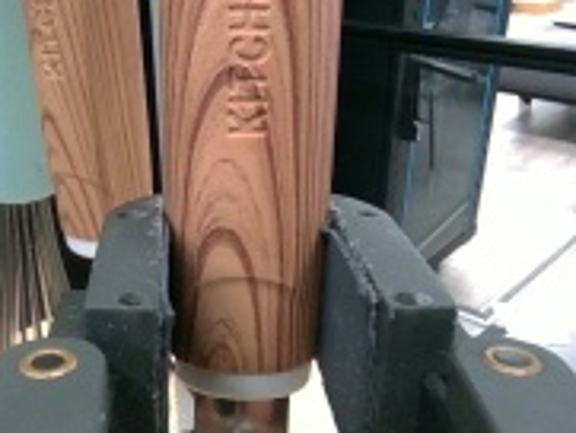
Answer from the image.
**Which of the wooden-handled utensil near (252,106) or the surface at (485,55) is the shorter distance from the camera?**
It's the wooden-handled utensil near (252,106).

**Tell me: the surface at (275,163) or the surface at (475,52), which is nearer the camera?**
Should be the surface at (275,163).

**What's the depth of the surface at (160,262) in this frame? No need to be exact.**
The surface at (160,262) sits about 8 centimetres away.

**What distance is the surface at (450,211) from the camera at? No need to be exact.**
Roughly 218 centimetres from the viewpoint.

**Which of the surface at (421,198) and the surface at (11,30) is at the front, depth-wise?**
The surface at (11,30).

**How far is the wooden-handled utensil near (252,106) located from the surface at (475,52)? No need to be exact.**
112 centimetres or so.

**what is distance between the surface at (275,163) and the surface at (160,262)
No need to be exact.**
About 2 centimetres.

